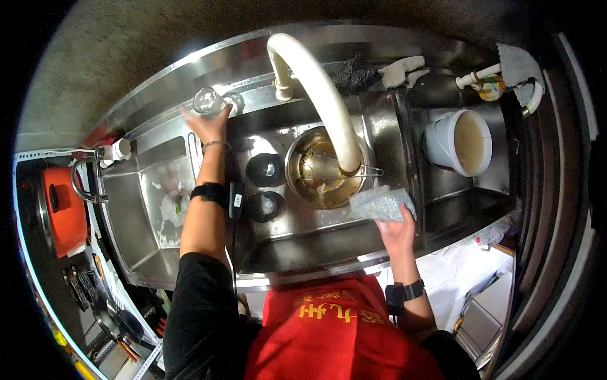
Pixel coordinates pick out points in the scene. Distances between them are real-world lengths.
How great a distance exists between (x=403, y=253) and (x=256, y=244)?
20.18 inches

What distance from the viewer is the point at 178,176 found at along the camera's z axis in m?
0.694

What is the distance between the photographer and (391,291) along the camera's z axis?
336 millimetres

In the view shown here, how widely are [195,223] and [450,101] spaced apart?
2.852 feet

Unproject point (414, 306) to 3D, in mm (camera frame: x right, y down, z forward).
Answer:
(225, 257, 305)

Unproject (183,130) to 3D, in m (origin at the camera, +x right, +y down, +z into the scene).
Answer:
(-0.334, -0.143, 0.425)

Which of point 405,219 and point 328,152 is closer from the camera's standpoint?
point 405,219

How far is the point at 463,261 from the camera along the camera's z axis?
4.763 feet

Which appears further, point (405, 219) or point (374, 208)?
point (374, 208)

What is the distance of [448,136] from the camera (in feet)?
1.636

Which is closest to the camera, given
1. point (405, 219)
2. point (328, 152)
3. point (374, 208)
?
point (405, 219)

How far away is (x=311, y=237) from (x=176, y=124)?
60.9cm

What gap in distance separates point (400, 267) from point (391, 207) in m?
0.140

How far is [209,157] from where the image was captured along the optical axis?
338mm

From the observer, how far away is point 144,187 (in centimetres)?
69.5

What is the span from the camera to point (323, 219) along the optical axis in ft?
2.360

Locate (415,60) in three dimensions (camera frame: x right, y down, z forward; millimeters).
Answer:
(278, -323, 370)

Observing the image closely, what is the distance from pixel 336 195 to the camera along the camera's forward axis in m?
0.651

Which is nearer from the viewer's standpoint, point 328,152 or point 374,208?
point 374,208

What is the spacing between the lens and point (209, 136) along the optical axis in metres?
0.350

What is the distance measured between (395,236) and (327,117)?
1.183 ft

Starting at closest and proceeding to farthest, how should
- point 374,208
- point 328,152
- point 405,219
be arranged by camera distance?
point 405,219, point 374,208, point 328,152

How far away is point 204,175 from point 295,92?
27.7 cm
